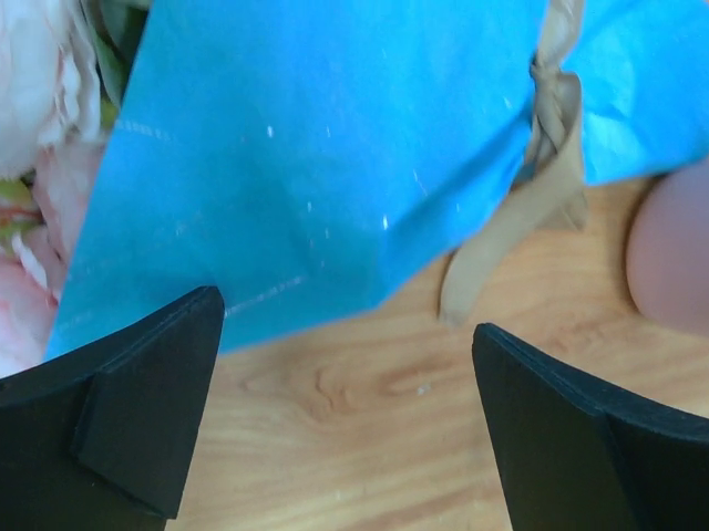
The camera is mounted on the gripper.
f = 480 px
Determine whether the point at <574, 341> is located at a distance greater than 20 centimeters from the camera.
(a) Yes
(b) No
a
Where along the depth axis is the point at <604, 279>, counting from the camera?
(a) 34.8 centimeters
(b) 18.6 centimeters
a
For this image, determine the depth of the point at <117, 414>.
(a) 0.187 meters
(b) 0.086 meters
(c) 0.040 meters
b
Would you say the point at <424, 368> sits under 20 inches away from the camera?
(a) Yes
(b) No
a
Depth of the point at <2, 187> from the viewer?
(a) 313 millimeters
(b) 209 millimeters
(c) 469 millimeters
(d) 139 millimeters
d
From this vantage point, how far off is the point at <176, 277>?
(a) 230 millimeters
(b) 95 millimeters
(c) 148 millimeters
c
